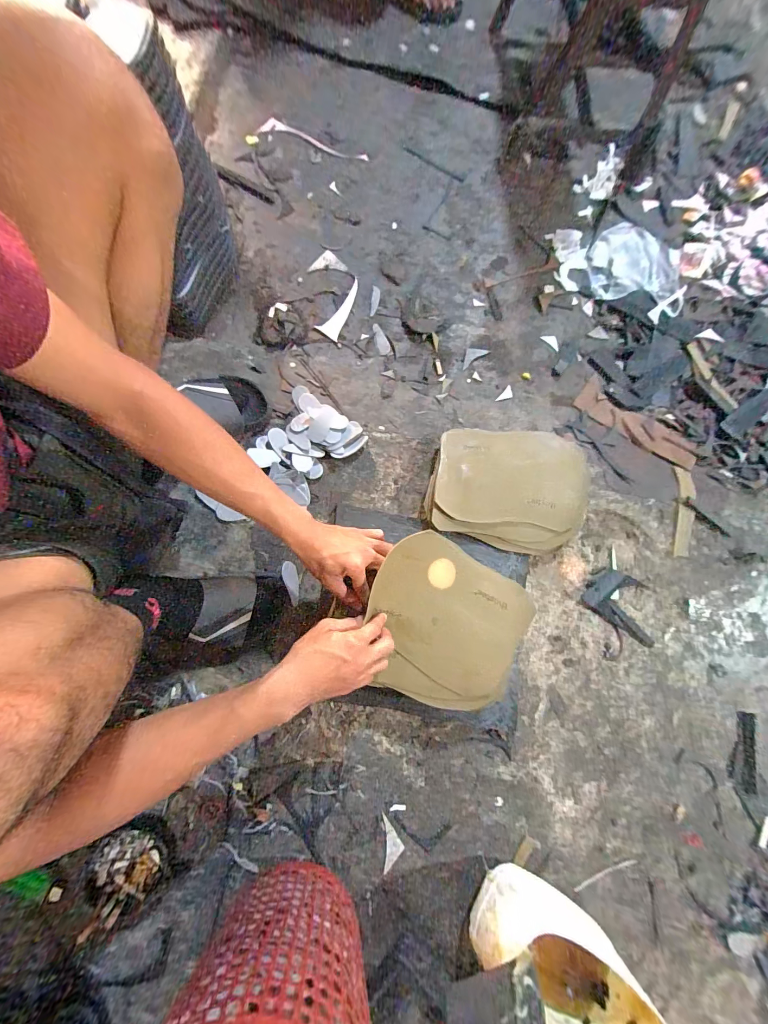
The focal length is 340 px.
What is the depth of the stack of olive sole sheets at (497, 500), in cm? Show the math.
Edge pixels: (425, 492), (588, 491)
Actual size ≈ 28.6 cm
Apparent size = √((588 - 425)² + (492 - 491)²) = 163 px
Depth = focal length · actual size / apparent size = 340 · 28.6 / 163 = 59.7 cm
